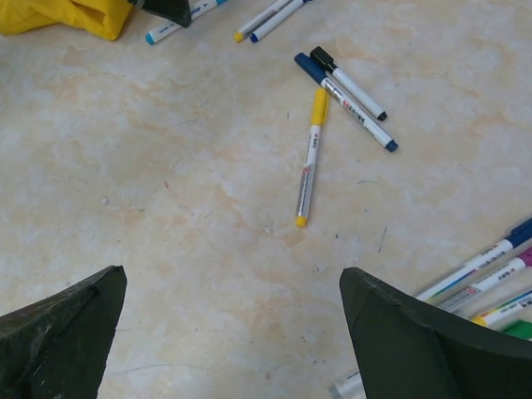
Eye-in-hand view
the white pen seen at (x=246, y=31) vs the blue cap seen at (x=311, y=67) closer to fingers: blue cap
